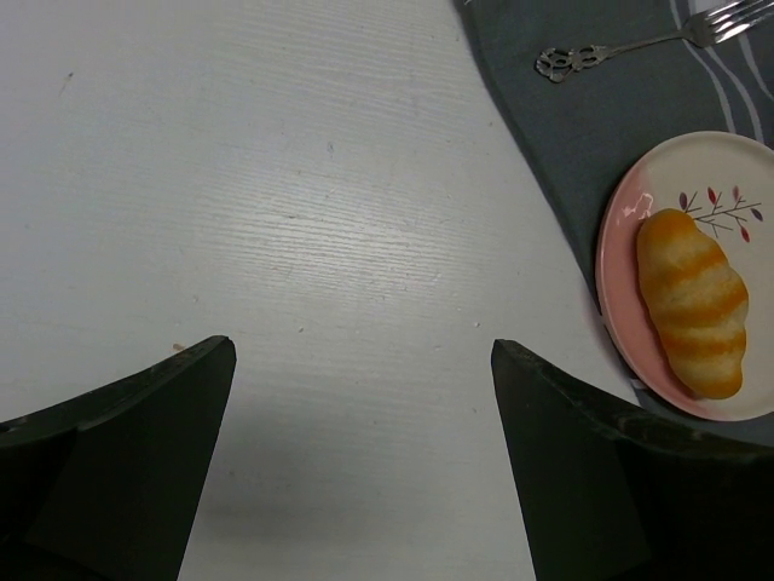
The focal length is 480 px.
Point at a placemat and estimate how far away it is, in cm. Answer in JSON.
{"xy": [582, 130], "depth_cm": 33.3}
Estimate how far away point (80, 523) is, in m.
0.075
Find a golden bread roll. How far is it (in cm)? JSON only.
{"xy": [694, 295], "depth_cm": 29.9}
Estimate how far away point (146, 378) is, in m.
0.105
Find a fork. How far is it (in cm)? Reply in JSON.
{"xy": [710, 27], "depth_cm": 36.3}
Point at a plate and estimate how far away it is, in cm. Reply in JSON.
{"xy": [714, 176], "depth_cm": 35.0}
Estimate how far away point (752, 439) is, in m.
0.346
